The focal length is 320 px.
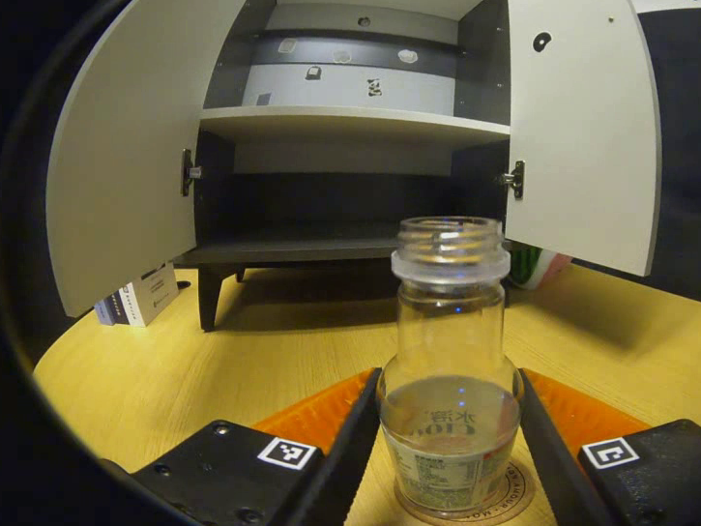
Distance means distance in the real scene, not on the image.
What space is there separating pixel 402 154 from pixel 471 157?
0.15 metres

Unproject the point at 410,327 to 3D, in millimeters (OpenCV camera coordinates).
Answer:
(20, 25, 103)

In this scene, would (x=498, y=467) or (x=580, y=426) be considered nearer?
(x=580, y=426)

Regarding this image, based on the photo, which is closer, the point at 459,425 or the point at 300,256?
the point at 459,425

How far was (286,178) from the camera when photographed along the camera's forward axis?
0.60 m

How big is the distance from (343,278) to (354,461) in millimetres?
553

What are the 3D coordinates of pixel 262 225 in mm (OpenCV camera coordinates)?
(-171, -75, 572)

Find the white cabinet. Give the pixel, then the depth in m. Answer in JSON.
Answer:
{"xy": [355, 121], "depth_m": 0.372}

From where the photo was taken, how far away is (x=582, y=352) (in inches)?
11.49

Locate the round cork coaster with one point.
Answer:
(488, 518)

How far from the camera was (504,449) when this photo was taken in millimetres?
97

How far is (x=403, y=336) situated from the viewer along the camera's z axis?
0.11m

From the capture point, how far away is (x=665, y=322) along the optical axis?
0.954 ft

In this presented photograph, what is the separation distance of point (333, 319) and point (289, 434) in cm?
37.7

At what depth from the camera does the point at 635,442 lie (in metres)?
0.04

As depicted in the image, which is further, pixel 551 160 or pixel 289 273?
pixel 289 273

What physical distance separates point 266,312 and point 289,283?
0.434 ft

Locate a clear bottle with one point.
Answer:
[449,371]

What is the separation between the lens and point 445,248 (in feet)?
0.29

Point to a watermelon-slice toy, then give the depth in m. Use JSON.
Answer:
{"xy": [533, 267], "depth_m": 0.494}

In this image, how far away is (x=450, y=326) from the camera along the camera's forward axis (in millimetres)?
95
